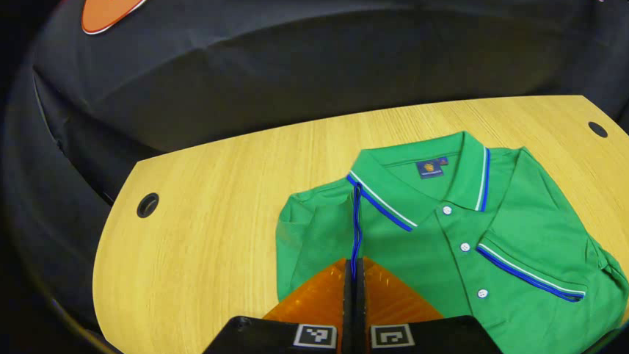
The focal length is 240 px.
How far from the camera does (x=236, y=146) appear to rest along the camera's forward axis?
0.364 m

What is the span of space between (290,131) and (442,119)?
23.1 cm

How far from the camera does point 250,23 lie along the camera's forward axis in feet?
0.809

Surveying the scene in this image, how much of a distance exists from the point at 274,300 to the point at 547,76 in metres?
0.579

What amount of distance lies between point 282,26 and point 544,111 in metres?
0.454

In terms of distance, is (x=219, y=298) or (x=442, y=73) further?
(x=442, y=73)

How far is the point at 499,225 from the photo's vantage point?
0.158 m

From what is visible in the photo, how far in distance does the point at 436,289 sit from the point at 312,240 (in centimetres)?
11.9

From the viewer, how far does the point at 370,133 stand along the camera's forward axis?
0.310 metres

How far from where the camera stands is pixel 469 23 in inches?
8.32

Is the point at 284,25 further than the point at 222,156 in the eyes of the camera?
No

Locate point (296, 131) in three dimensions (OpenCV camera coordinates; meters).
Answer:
(-0.028, -0.078, 0.353)

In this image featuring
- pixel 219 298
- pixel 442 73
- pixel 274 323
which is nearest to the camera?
pixel 274 323

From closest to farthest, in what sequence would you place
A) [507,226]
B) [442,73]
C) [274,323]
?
[274,323]
[507,226]
[442,73]

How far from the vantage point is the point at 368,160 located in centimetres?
26.2

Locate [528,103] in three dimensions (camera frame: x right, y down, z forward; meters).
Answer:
(0.368, -0.147, 0.265)

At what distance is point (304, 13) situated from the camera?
236 millimetres

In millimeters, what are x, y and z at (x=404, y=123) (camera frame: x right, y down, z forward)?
(127, -88, 309)

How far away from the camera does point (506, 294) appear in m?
0.112

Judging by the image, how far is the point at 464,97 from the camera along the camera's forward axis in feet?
1.042

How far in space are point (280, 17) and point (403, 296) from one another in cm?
34.8

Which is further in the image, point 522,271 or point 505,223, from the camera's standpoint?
point 505,223
